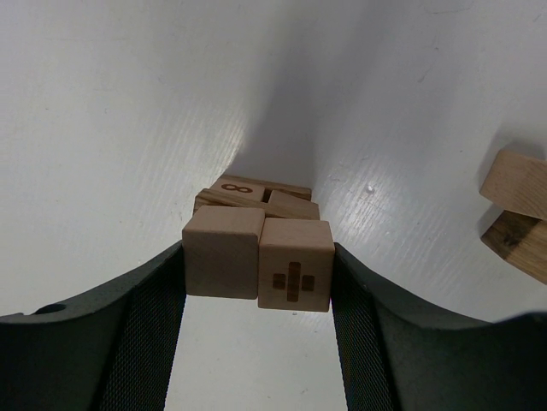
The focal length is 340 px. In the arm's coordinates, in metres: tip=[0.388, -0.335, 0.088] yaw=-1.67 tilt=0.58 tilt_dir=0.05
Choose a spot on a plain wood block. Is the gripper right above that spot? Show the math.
Plain wood block: at (515, 183)
Spot straight below the gripper: (259, 247)
Offset right in the image ≈ 0.134 m
Offset up in the image ≈ 0.020 m
Image right, in the arm's axes = (cos(yaw), sin(yaw)) = (cos(-1.67), sin(-1.67)) = (-0.099, -0.995)
Image up, in the arm's axes = (-sin(yaw), cos(yaw)) = (0.995, -0.099)
Move = offset right × image right + offset up × image up = 0.134 × (-0.099, -0.995) + 0.020 × (0.995, -0.099) = (0.007, -0.135) m
New position = tip + move = (0.388, -0.335) + (0.007, -0.135) = (0.395, -0.470) m
Length of the move = √(0.007² + (-0.135)²) = 0.135 m
Lined up (within 0.02 m)? 0.135 ≥ 0.02, so no
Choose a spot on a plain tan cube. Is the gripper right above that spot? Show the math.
Plain tan cube: at (220, 235)
Spot straight below the gripper: (259, 247)
Offset right in the image ≈ -0.012 m
Offset up in the image ≈ 0.013 m
Image right, in the arm's axes = (cos(yaw), sin(yaw)) = (cos(-1.67), sin(-1.67)) = (-0.099, -0.995)
Image up, in the arm's axes = (-sin(yaw), cos(yaw)) = (0.995, -0.099)
Move = offset right × image right + offset up × image up = -0.012 × (-0.099, -0.995) + 0.013 × (0.995, -0.099) = (0.014, 0.011) m
New position = tip + move = (0.388, -0.335) + (0.014, 0.011) = (0.402, -0.324) m
Length of the move = √(0.014² + 0.011²) = 0.018 m
Lined up (within 0.02 m)? 0.018 < 0.02, so yes
